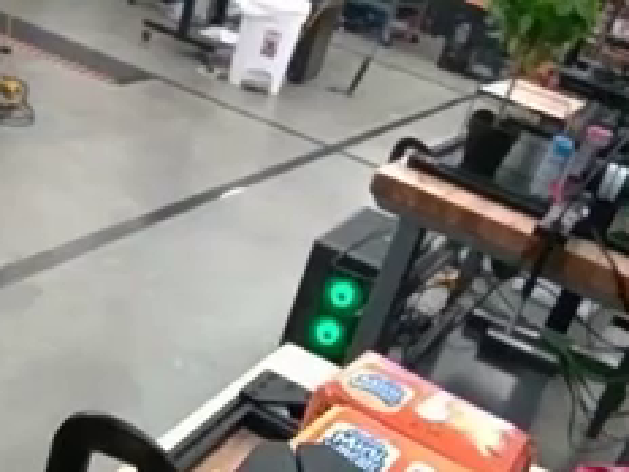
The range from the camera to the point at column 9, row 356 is 2214 millimetres.
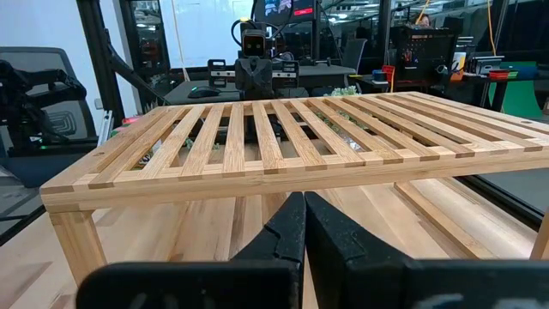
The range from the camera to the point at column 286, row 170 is 178 millimetres.
